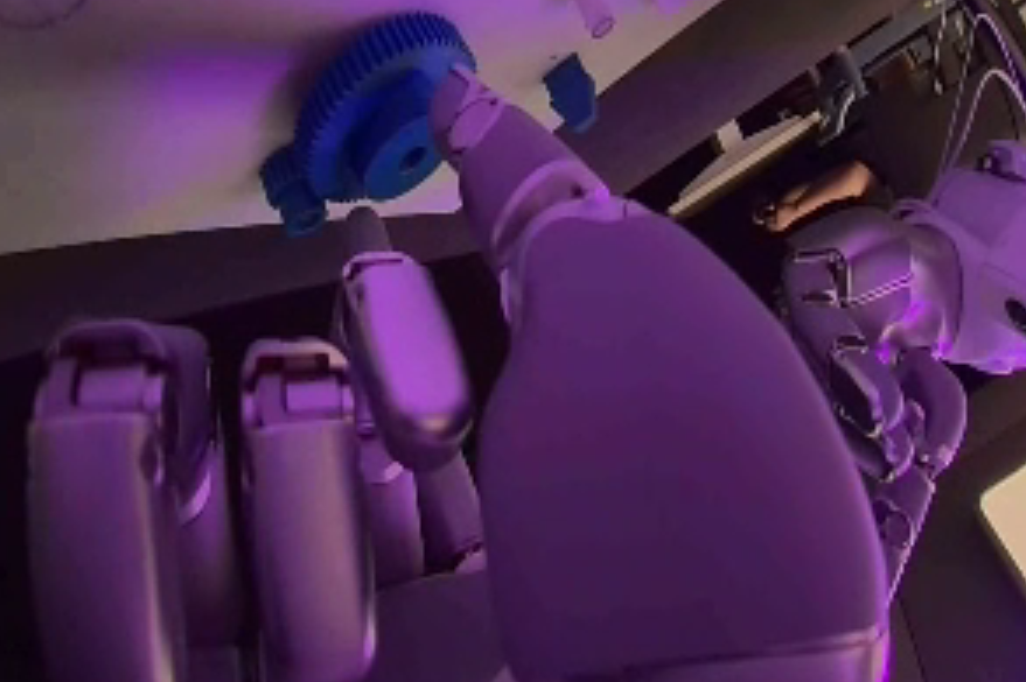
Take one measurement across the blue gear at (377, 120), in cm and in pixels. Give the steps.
True span ≈ 5.7 cm
Opposite edges: (313, 185), (461, 37)
Apparent span = √((461 − 313)² + (185 − 37)²) = 209 px
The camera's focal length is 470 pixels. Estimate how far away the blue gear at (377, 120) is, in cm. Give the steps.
Distance = focal length × true span ÷ apparent span = 470 × 5.7 ÷ 209 = 12.8 cm
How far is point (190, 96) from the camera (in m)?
0.101
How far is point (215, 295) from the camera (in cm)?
22.5
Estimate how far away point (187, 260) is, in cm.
18.2
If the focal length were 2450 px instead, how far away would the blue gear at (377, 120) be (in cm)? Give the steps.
Distance = focal length × true span ÷ apparent span = 2450 × 5.7 ÷ 209 = 66.8 cm
